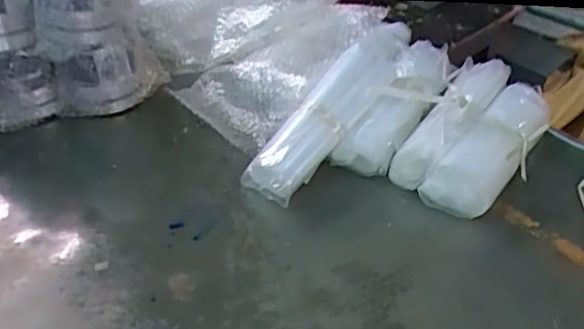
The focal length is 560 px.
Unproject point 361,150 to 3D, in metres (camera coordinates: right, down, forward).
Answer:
(0.084, -0.017, 0.681)

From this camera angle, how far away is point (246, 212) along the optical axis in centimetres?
65.2

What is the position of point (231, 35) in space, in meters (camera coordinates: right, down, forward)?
(-0.091, -0.194, 0.848)

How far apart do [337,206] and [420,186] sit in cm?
10.2

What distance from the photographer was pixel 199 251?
0.604m

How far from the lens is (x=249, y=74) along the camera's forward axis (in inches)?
31.62

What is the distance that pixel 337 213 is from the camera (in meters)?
0.647

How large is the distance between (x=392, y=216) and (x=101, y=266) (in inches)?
12.78

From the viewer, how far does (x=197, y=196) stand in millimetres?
669

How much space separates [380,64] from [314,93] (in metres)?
0.115

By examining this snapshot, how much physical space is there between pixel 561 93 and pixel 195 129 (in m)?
0.766

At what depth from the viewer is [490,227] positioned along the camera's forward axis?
63.6 cm

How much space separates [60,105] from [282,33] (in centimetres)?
33.7

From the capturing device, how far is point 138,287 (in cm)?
57.1

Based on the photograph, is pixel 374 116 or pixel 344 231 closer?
pixel 344 231

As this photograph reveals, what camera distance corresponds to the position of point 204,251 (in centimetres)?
60.2

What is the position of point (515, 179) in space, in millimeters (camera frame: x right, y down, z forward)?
(267, 18, 672)

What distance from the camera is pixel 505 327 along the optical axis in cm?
54.2

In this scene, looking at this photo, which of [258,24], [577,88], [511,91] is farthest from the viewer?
[577,88]

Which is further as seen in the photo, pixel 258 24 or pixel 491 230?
pixel 258 24

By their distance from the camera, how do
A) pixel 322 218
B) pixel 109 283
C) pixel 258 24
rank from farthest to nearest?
pixel 258 24, pixel 322 218, pixel 109 283

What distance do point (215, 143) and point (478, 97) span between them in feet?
1.138

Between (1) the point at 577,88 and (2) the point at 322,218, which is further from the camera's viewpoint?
(1) the point at 577,88
